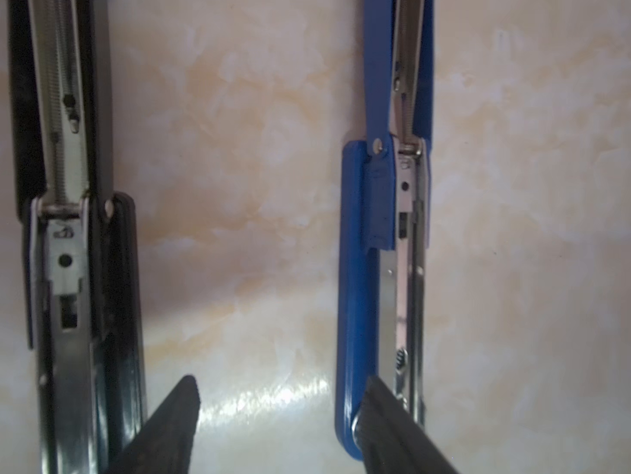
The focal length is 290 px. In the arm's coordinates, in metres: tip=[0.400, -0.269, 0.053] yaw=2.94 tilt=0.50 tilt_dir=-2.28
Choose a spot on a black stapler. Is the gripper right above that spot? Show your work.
Black stapler: at (72, 283)
Going straight down, the gripper lands at: (252, 337)
Offset right in the image ≈ -0.063 m
Offset up in the image ≈ 0.034 m
Image right, in the arm's axes = (cos(yaw), sin(yaw)) = (cos(2.94), sin(2.94)) = (-0.980, 0.200)
Image up, in the arm's axes = (-sin(yaw), cos(yaw)) = (-0.200, -0.980)
Move = offset right * image right + offset up * image up = -0.063 * (-0.980, 0.200) + 0.034 * (-0.200, -0.980) = (0.055, -0.046) m
Goal = tip + move = (0.400, -0.269) + (0.055, -0.046) = (0.455, -0.315) m
Length of the move = sqrt(0.055^2 + (-0.046)^2) = 0.072 m
Lined up (within 0.02 m)? 0.072 >= 0.02, so no
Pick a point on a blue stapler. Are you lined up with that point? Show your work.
Blue stapler: at (364, 327)
Going straight down, the gripper lands at: (252, 337)
Offset right in the image ≈ 0.053 m
Offset up in the image ≈ 0.003 m
Image right, in the arm's axes = (cos(yaw), sin(yaw)) = (cos(2.94), sin(2.94)) = (-0.980, 0.200)
Image up, in the arm's axes = (-sin(yaw), cos(yaw)) = (-0.200, -0.980)
Move = offset right * image right + offset up * image up = 0.053 * (-0.980, 0.200) + 0.003 * (-0.200, -0.980) = (-0.053, 0.008) m
Goal = tip + move = (0.400, -0.269) + (-0.053, 0.008) = (0.347, -0.261) m
Length of the move = sqrt((-0.053)^2 + 0.008^2) = 0.054 m
Lined up (within 0.02 m)? 0.054 >= 0.02, so no
